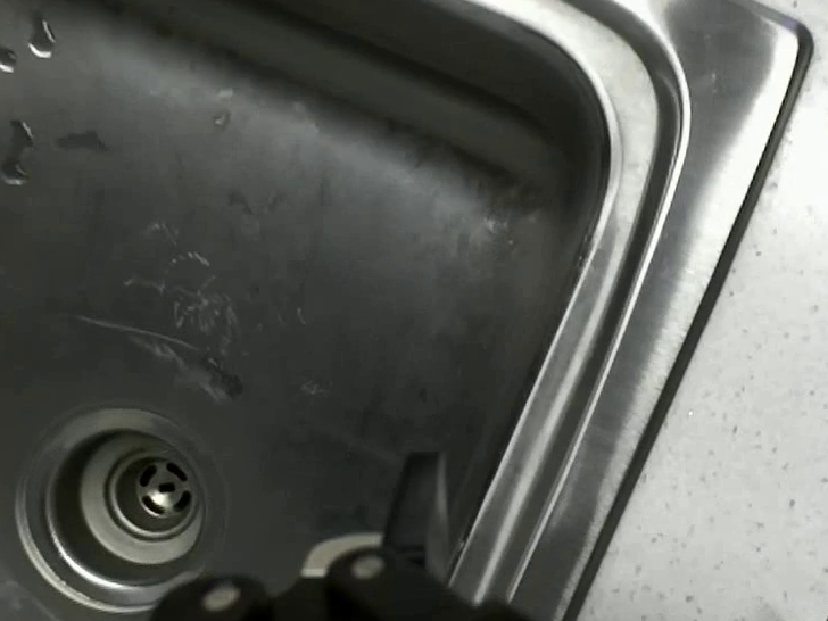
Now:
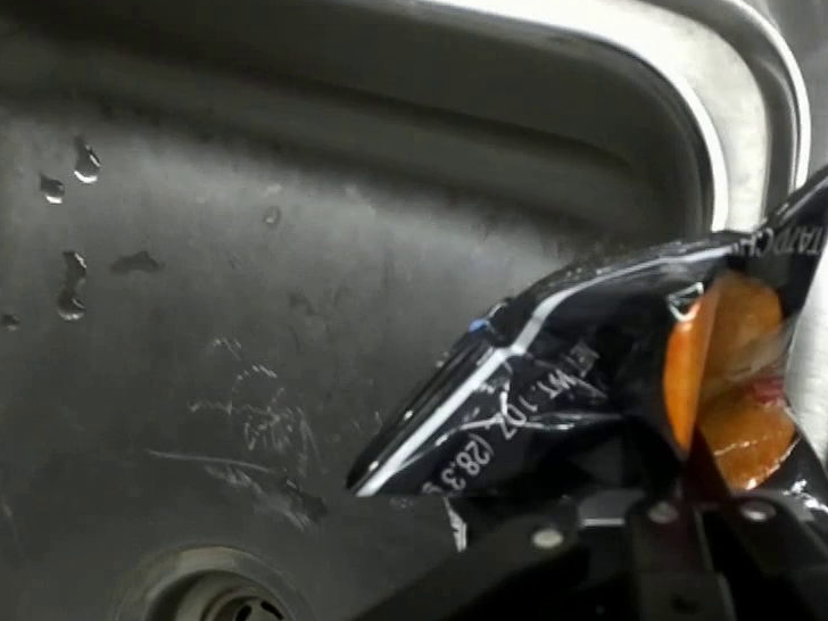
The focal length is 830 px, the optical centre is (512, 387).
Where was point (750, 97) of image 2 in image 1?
[648, 100]
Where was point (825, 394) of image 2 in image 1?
[669, 340]
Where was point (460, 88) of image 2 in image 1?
[412, 38]
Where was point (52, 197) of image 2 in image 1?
[4, 65]
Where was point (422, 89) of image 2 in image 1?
[378, 30]
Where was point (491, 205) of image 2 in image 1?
[424, 141]
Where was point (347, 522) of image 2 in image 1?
[261, 401]
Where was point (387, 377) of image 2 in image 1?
[312, 279]
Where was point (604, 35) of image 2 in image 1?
[541, 27]
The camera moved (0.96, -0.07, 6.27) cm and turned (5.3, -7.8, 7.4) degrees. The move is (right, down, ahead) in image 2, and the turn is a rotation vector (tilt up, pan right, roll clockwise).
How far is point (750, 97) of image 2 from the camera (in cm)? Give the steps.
Match in image 1: (648, 100)
Lens distortion: small
Without the rotation = (648, 100) rotated by (-5.3, 7.8, -7.4) degrees = (728, 154)
Shift in y = 154 − 97 = 57 px
Pixels from centre = 154 − 387 = -233 px
Depth = (focal length × move down − pixels from centre × move ahead) ÷ shift = (830 × (-0.07) − (-233) × 6.27) ÷ 57 = (-58.1 − (-1460.91)) ÷ 57 = 1402.81 ÷ 57 = 24.6 cm
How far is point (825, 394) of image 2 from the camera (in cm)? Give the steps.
Match in image 1: (669, 340)
Lens distortion: small
Without the rotation = (669, 340) rotated by (-5.3, 7.8, -7.4) degrees = (786, 388)
Shift in x = 786 − 825 = -39 px
Pixels from centre = 786 − 512 = 274 px
Depth = (focal length × move right − pixels from centre × move ahead) ÷ shift = (830 × 0.96 − 274 × 6.27) ÷ (-39) = (796.8 − 1717.98) ÷ (-39) = -921.18 ÷ (-39) = 23.6 cm
